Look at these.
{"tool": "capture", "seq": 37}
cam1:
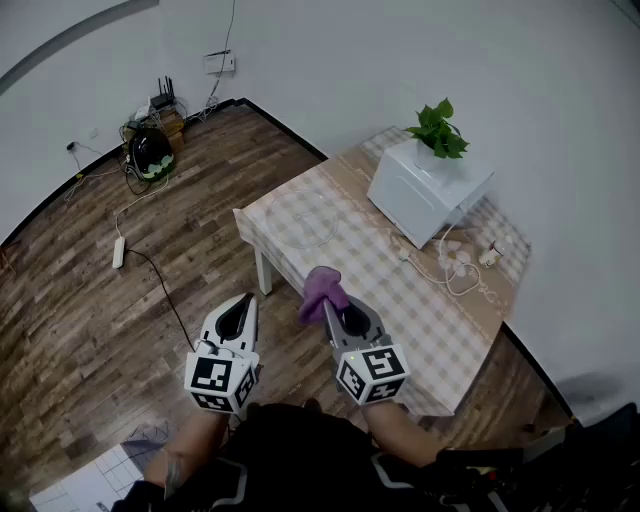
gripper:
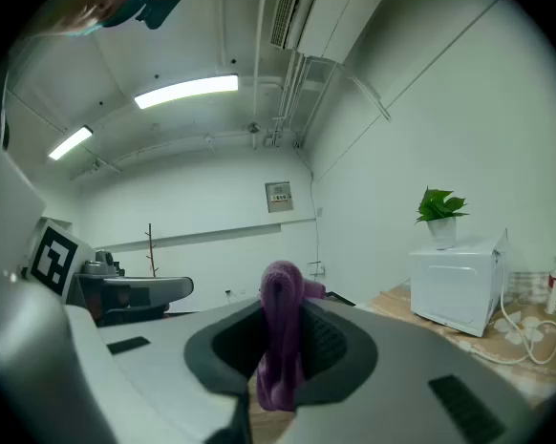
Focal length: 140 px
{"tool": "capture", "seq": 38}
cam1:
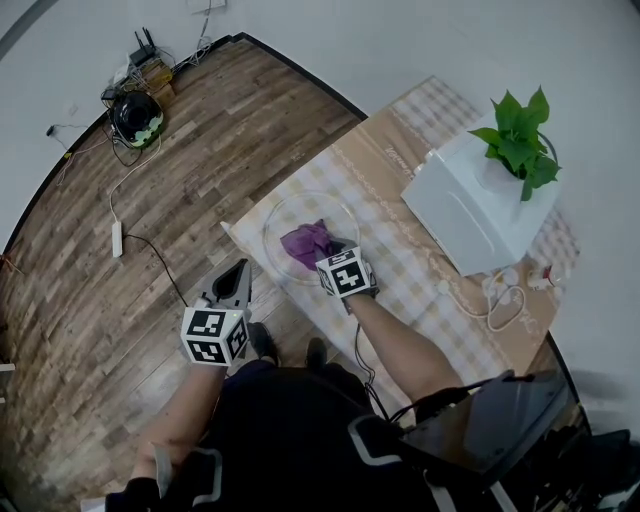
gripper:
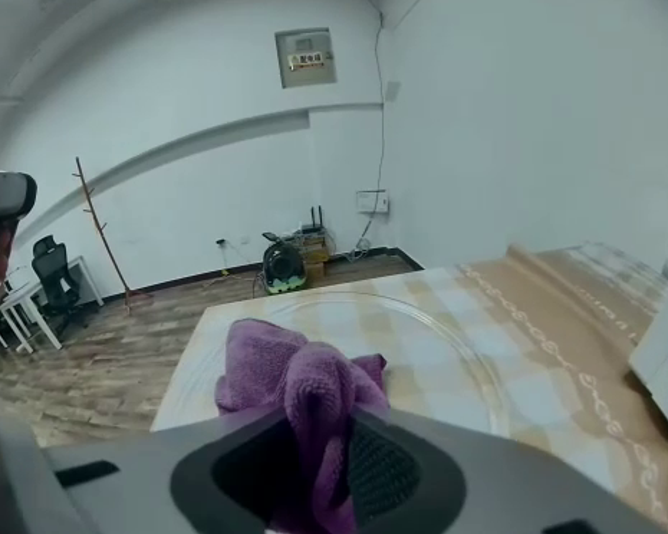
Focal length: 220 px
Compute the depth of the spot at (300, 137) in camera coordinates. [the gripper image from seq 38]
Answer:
around 1.9 meters
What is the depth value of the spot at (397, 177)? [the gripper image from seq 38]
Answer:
around 2.0 meters
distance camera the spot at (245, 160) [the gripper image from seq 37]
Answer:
around 2.6 meters
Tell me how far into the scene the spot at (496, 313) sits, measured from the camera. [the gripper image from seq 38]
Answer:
around 0.2 meters
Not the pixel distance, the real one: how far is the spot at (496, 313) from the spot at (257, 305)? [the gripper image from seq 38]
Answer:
around 0.3 meters
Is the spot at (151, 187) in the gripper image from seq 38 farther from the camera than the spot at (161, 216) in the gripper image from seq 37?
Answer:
no
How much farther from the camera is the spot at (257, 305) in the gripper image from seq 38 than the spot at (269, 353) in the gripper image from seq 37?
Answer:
0.2 meters
